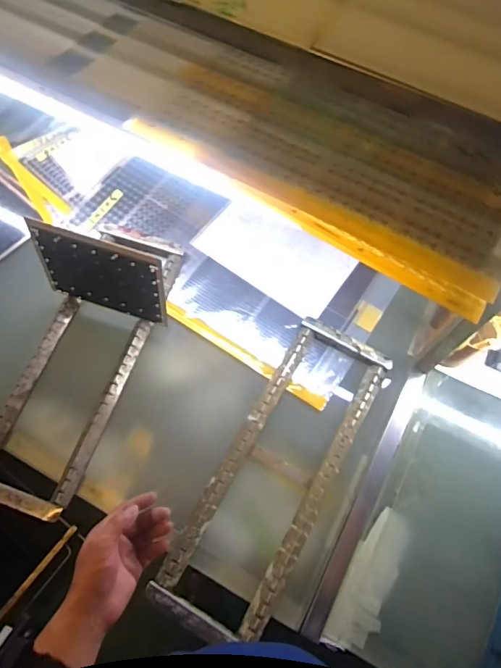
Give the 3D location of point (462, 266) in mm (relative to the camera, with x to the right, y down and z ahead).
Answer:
(270, -85, 578)

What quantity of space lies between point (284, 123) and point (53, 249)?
17.00 inches

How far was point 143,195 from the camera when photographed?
3.272 ft

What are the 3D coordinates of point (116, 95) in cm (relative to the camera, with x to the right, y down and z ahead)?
(-20.3, -35.9, 68.5)

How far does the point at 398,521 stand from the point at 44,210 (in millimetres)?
921

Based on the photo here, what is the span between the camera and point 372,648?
0.69 meters

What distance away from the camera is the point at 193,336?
0.89 m

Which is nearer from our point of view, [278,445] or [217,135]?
[217,135]

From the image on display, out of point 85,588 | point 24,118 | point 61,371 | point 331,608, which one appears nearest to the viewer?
point 85,588

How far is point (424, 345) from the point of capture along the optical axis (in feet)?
2.90

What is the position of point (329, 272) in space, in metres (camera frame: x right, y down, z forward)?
(0.163, -0.128, 0.941)

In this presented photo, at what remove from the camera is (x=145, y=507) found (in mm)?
578

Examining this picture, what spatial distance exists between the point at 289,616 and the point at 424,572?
230 millimetres

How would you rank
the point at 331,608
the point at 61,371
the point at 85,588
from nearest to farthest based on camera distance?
the point at 85,588, the point at 331,608, the point at 61,371

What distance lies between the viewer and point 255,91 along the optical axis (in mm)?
700

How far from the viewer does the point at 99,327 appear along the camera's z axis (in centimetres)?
88.4

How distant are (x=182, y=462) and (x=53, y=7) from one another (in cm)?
82.3

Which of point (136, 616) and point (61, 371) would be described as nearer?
point (136, 616)

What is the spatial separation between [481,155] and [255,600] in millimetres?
737

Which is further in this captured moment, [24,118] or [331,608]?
[24,118]

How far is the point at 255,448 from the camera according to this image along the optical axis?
30.73 inches

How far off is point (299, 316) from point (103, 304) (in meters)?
0.38

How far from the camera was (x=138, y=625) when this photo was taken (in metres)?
0.64
